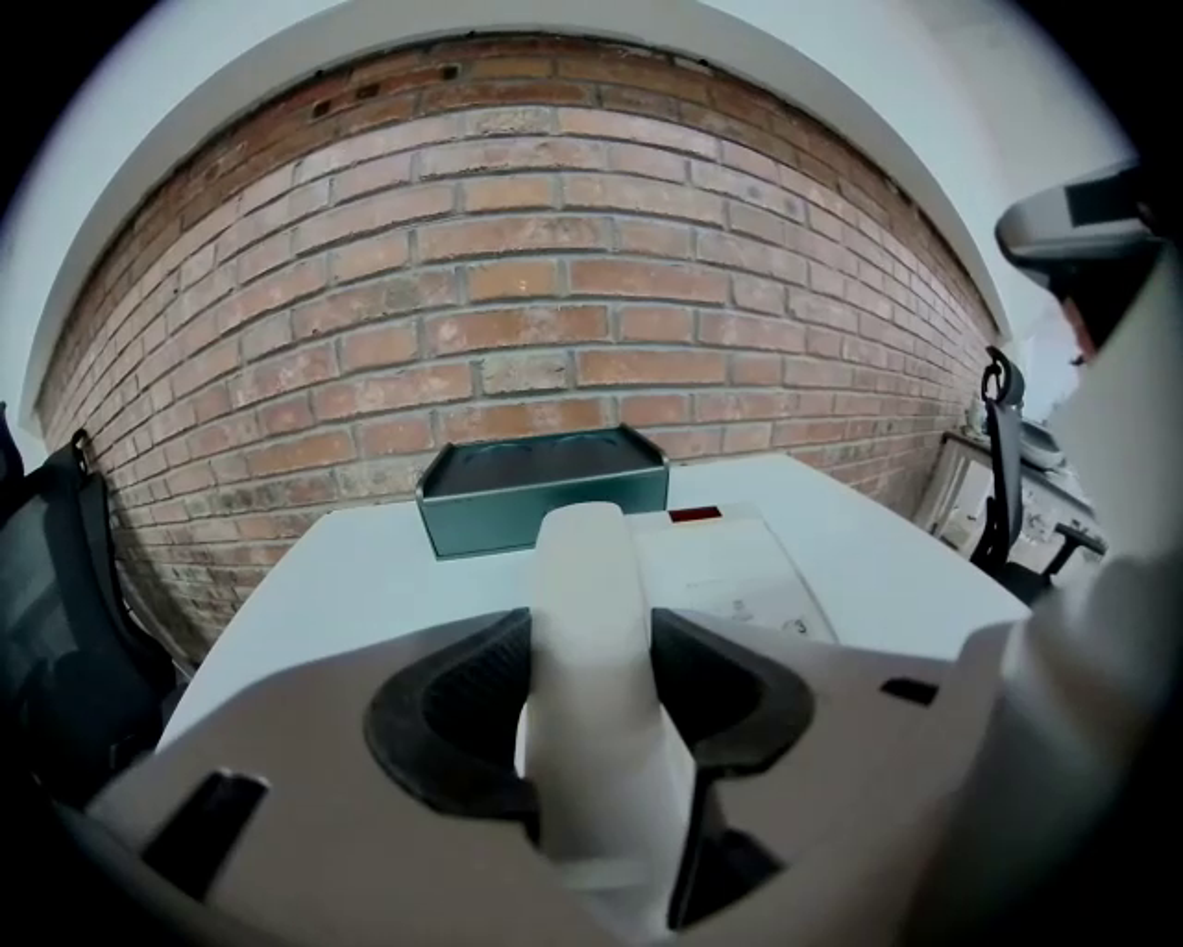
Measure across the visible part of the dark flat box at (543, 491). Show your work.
Real size: about 23.9 cm
Endpoints: (419, 505), (668, 478)
Size in pixels = sqrt((668 - 419)^2 + (505 - 478)^2) = 250 px
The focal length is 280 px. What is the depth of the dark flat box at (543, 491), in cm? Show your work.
Depth = focal length * real size / size in pixels = 280 * 23.9 / 250 = 26.8 cm
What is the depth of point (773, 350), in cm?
40.1
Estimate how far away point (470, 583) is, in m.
0.234
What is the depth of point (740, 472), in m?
0.424
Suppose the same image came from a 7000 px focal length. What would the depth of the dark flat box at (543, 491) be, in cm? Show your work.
Depth = focal length * real size / size in pixels = 7000 * 23.9 / 250 = 669.2 cm
